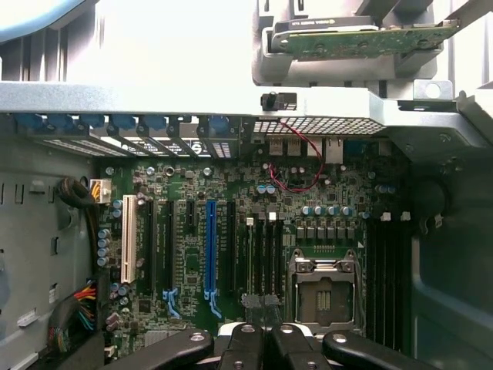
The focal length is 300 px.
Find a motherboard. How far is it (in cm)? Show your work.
Pixel: (204, 244)
Opposite edges: (97, 259), (366, 238)
Size in the image = sqrt((366 - 97)^2 + (259 - 238)^2) = 270 px
Physical size: about 27.8 cm
Depth = focal length * physical size / size in the image = 300 * 27.8 / 270 = 30.9 cm
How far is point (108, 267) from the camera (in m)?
0.312
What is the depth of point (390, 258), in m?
0.316
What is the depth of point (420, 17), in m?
0.342
